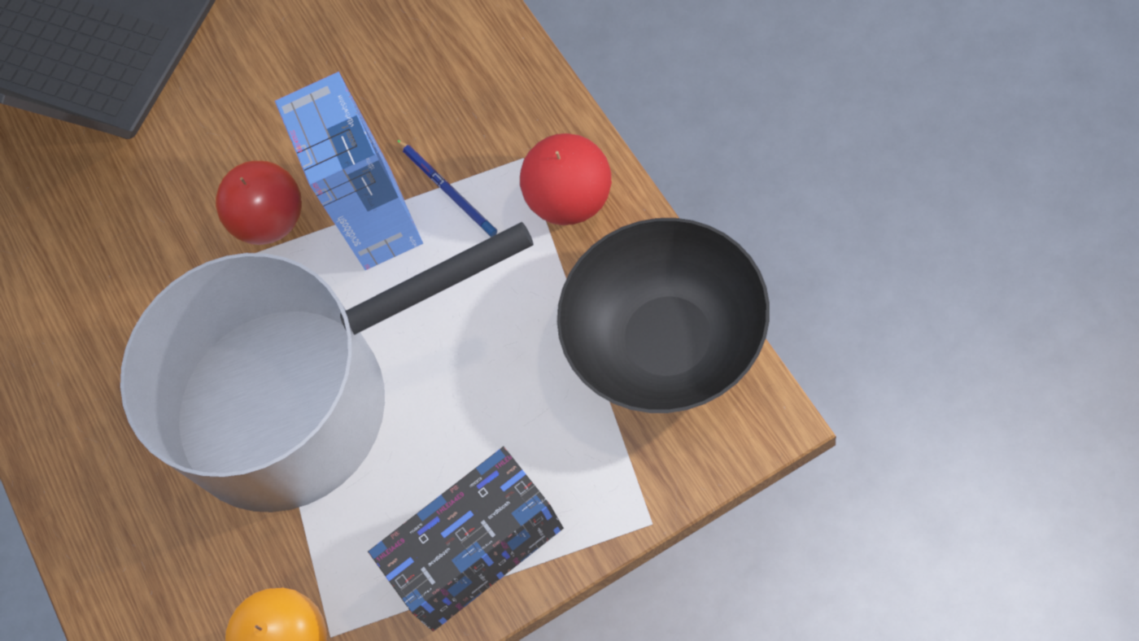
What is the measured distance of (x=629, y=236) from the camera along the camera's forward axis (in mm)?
1275

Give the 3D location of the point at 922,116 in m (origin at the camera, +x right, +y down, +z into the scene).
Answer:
(0.544, -0.315, 2.237)

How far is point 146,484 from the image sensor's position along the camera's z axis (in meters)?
1.300

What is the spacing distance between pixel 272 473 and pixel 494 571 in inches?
7.80

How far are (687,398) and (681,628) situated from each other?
2.720ft

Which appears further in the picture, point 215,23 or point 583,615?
point 583,615

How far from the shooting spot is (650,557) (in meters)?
1.226

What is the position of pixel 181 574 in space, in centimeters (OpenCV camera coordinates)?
(-33.7, 22.1, 126.1)

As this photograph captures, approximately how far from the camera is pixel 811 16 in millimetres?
2339

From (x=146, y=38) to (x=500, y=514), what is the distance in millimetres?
667

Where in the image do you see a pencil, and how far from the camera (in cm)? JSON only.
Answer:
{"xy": [448, 189], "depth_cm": 136.3}

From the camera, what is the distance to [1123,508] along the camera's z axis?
76.99 inches

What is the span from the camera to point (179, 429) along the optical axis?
1.311m

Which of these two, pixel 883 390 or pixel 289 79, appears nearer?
pixel 289 79

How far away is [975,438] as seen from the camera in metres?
2.024

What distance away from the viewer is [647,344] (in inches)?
50.27

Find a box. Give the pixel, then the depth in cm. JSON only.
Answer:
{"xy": [466, 539], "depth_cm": 115.6}

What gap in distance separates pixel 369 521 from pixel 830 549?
0.922 meters

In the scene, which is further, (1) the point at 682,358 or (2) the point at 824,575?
(2) the point at 824,575
